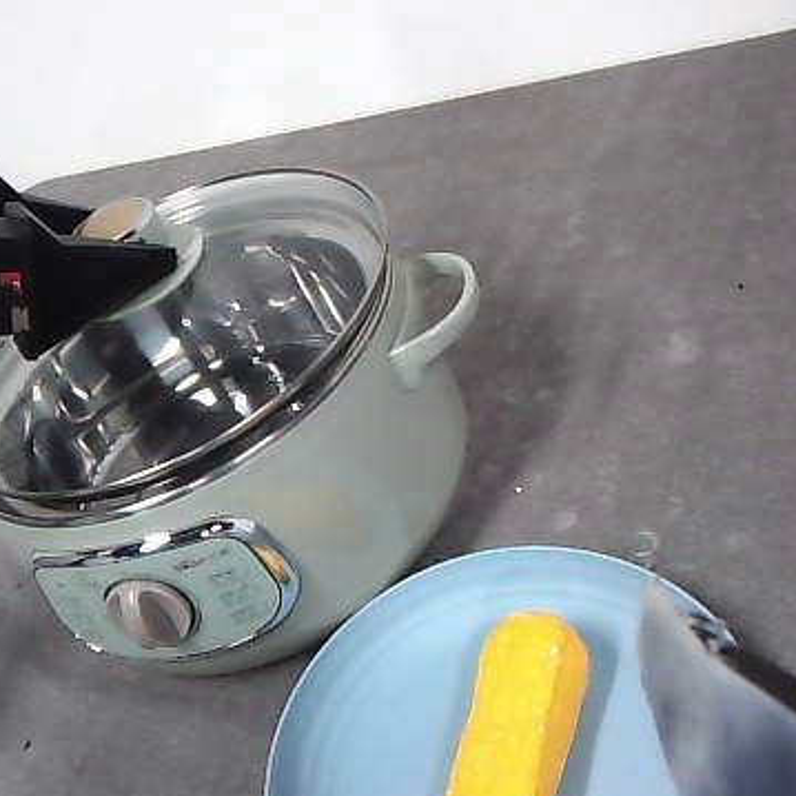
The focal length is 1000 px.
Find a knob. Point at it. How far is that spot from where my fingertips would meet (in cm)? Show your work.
Where the fingertips would meet: at (300, 628), depth ≈ 13.4 cm
Knob: at (154, 615), depth ≈ 43.6 cm
Ahead = object depth − fingertip depth = 43.6 − 13.4 = 30.2 cm
Right of the fingertips ≈ -6.4 cm
Down from the fingertips ≈ 5.2 cm
Total distance = √(ahead² + right² + down²) = √(30.2² + (-6.4)² + 5.2²) = 31.3 cm
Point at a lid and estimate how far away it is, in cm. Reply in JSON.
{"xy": [162, 384], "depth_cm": 58.5}
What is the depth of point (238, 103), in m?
0.954
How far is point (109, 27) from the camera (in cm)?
93.7
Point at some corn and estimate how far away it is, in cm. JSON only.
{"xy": [533, 672], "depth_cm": 39.1}
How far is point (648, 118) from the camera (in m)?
0.713
